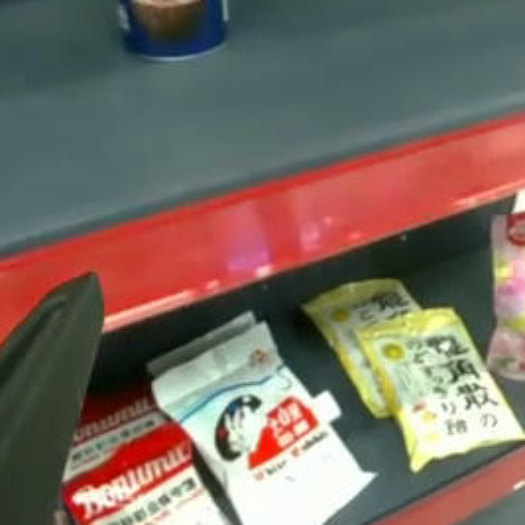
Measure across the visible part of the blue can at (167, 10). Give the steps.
Actual span ≈ 6.4 cm
Edges: (116, 10), (227, 10)
Apparent span = 227 - 116 = 111 px
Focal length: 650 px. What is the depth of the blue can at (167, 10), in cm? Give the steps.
Depth = focal length * actual span / apparent span = 650 * 6.4 / 111 = 37.5 cm
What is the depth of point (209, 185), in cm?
27.9
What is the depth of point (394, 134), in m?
0.305
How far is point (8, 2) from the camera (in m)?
0.463
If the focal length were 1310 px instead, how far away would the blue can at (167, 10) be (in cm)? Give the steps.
Depth = focal length * actual span / apparent span = 1310 * 6.4 / 111 = 75.5 cm
